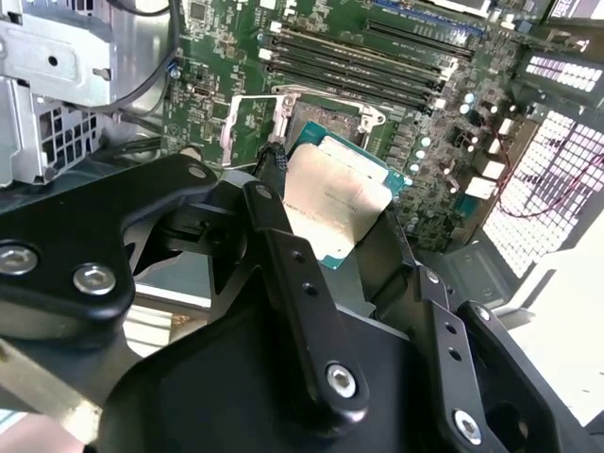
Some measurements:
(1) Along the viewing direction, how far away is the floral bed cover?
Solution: No floral bed cover in view, so I can't say.
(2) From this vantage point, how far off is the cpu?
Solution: Estimated at 15.0 cm.
